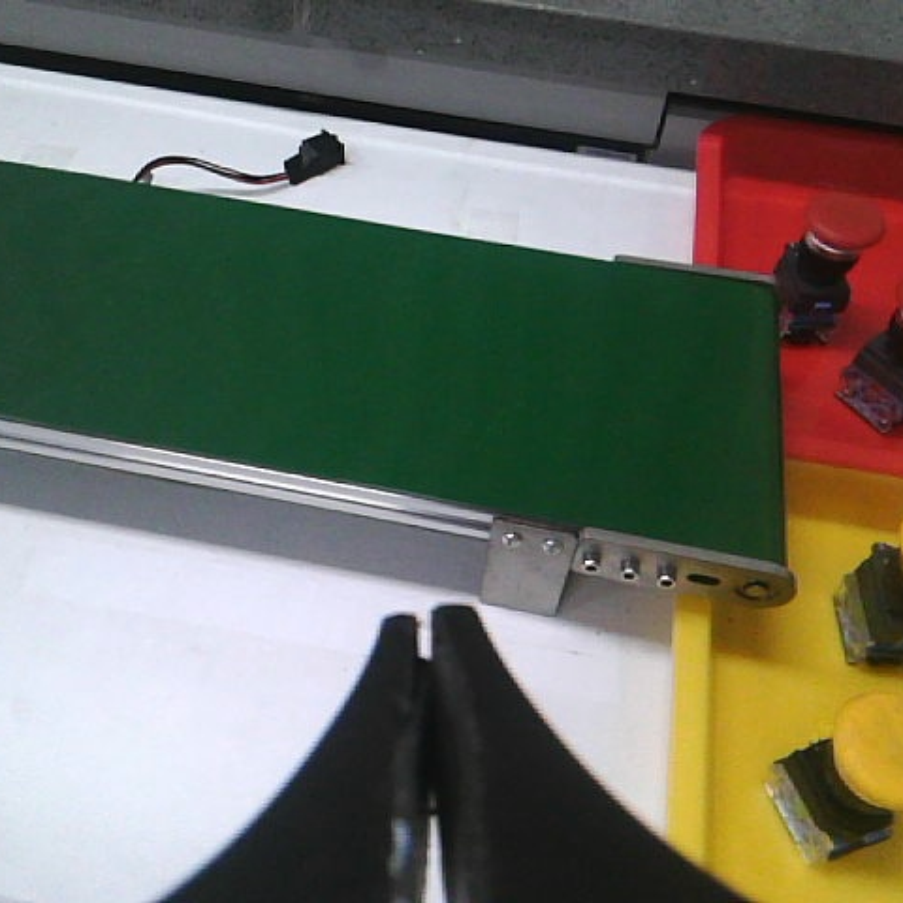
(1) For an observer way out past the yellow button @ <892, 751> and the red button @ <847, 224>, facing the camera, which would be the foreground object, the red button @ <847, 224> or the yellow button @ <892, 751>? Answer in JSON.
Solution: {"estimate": "the red button"}
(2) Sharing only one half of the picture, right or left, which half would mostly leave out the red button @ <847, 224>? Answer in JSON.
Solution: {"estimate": "left"}
